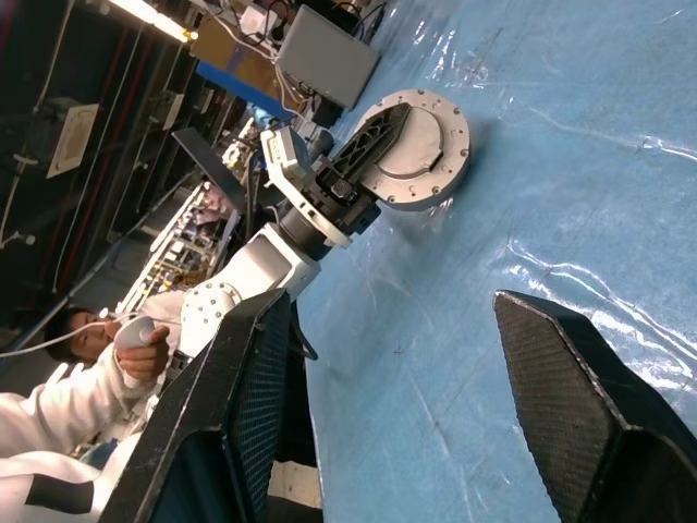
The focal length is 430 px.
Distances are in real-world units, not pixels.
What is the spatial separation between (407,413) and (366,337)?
0.097 m

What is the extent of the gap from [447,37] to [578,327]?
462 millimetres

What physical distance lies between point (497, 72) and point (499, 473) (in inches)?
11.12

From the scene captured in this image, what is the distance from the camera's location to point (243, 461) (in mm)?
64

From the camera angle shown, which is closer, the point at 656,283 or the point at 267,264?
the point at 656,283

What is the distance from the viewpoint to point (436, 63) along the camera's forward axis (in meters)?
0.454

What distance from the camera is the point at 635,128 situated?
19.1 centimetres

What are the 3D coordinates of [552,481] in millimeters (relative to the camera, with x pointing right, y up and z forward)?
(38, -39, 77)

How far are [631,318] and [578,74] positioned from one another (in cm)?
15.4

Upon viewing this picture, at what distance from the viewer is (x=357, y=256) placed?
17.00 inches

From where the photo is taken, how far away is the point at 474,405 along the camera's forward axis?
0.210m

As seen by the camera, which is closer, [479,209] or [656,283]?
[656,283]

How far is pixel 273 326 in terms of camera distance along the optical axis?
0.085m

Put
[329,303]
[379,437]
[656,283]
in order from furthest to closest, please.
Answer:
[329,303]
[379,437]
[656,283]

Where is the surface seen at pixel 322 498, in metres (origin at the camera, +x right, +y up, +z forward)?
(-0.015, -0.168, 0.307)

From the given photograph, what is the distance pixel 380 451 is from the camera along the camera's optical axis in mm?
264

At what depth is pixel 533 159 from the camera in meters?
0.246

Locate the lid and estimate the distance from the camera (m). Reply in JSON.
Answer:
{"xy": [419, 133], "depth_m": 0.291}
